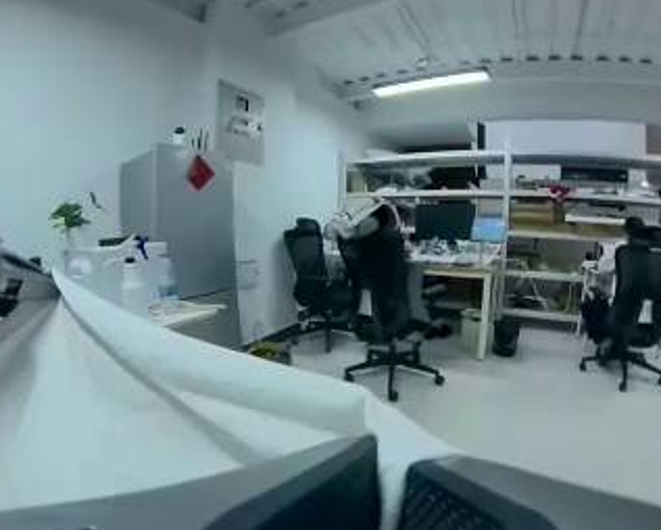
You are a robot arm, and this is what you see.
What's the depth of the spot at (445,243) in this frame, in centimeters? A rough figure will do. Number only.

277

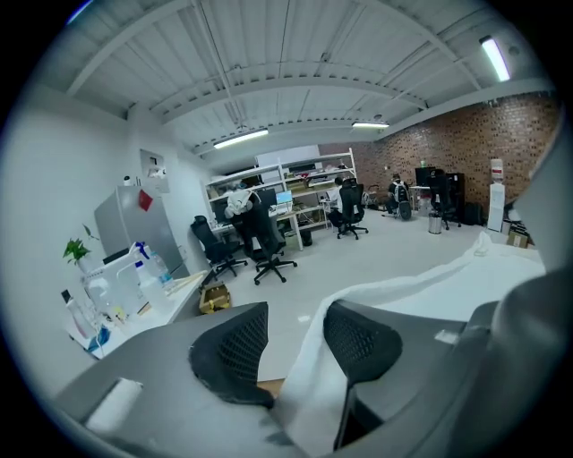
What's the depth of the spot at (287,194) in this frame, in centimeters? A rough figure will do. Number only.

262

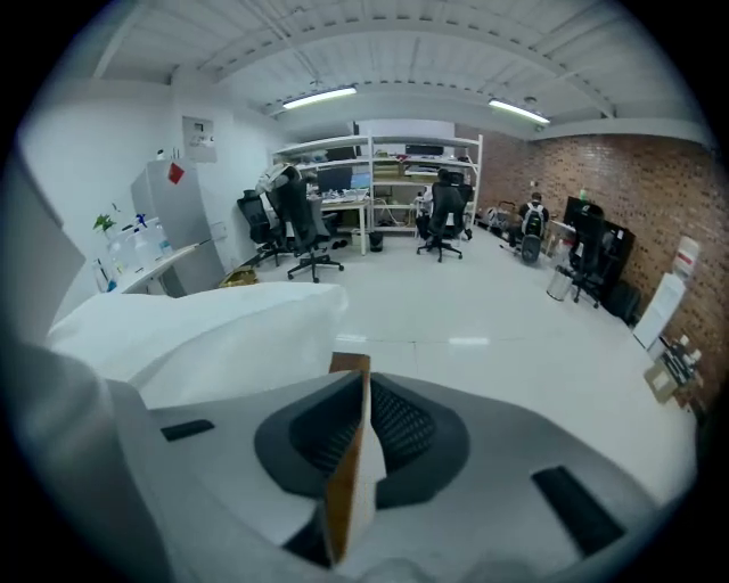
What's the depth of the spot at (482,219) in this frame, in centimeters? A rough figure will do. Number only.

383

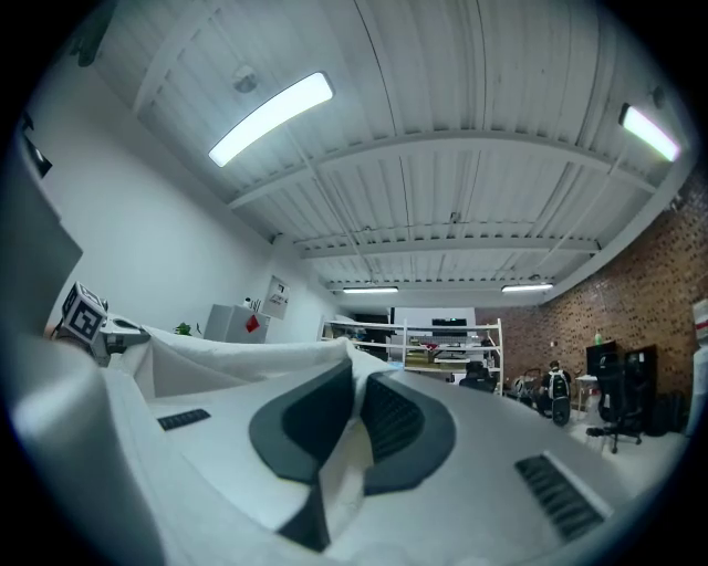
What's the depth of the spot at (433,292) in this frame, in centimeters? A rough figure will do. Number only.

373

